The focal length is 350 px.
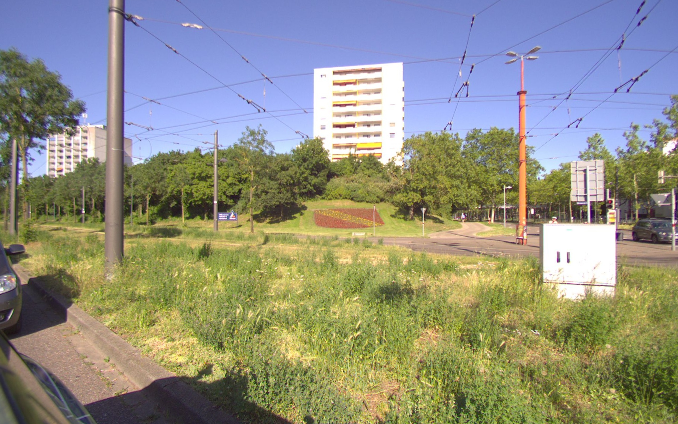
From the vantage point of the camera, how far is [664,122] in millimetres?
36826

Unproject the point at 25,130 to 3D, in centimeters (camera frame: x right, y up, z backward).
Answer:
(-1368, 346, -1564)

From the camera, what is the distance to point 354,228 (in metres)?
42.2

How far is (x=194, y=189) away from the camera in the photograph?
2039 inches

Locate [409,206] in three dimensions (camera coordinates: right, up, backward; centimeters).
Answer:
(950, 49, -4404)

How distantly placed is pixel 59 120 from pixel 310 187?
38.6 meters

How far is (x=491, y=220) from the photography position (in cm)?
6206

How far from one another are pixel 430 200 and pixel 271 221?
70.1 ft

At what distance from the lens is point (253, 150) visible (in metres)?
24.5

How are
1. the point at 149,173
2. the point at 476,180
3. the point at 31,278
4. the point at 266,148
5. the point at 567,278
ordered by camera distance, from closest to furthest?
the point at 567,278 → the point at 31,278 → the point at 266,148 → the point at 149,173 → the point at 476,180

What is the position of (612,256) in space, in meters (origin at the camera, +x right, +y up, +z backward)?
(4.96, -0.79, -6.28)

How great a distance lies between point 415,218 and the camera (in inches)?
1947

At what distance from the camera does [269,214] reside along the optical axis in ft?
169

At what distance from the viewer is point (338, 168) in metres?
59.5

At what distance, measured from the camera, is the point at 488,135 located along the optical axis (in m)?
74.1

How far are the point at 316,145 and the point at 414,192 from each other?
16.5 meters

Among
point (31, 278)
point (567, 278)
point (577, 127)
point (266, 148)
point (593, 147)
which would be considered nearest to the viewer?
point (567, 278)

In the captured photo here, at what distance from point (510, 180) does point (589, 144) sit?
14.8m

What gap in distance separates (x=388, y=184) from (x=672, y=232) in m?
34.0

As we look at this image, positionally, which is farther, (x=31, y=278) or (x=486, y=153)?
(x=486, y=153)

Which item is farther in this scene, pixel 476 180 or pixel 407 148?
pixel 476 180

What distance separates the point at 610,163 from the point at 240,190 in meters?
56.1

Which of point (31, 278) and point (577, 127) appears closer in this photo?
point (31, 278)
